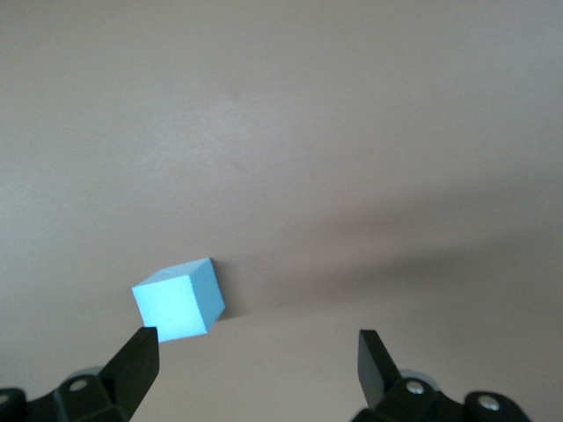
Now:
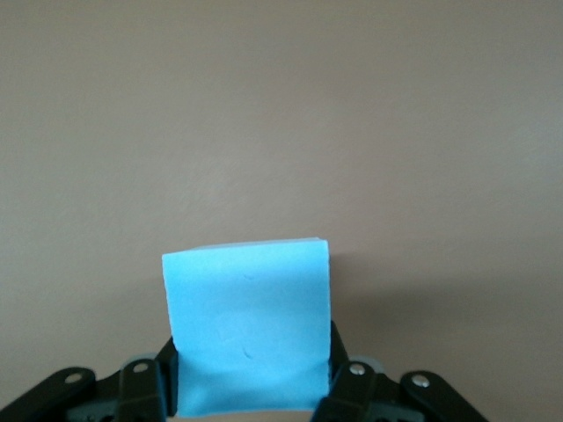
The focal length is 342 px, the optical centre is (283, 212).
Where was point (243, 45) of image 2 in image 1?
[158, 64]
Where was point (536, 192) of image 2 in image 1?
[384, 153]
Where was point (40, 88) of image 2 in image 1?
[21, 118]
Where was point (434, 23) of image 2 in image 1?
[300, 24]
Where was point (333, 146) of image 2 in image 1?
[236, 136]
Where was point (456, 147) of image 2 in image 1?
[324, 125]
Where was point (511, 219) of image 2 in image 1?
[367, 175]
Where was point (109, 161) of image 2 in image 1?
[83, 167]
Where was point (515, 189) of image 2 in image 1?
[368, 152]
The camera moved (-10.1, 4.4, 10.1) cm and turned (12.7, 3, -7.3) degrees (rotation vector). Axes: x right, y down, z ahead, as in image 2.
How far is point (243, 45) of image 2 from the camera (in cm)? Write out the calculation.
Match in image 1: (158, 64)
Lens distortion: small
Without the rotation = (158, 64) rotated by (-12.7, -3, 7.3) degrees = (161, 131)
Shift in y = 131 - 45 = 86 px
Pixels from centre = 131 - 212 = -81 px
Depth = (focal length × move down - pixels from centre × move ahead) / shift = (342 × 4.4 - (-81) × 10.1) / 86 = (1504.8 - (-818.1)) / 86 = 2322.9 / 86 = 27.0 cm
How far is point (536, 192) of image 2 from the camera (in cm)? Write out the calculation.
Match in image 1: (384, 153)
Lens distortion: small
Without the rotation = (384, 153) rotated by (-12.7, -3, 7.3) degrees = (366, 241)
Shift in x = 366 - 536 = -170 px
Pixels from centre = 366 - 283 = 83 px
Depth = (focal length × move right - pixels from centre × move ahead) / shift = (342 × (-10.1) - 83 × 10.1) / (-170) = (-3454.2 - 838.3) / (-170) = -4292.5 / (-170) = 25.2 cm
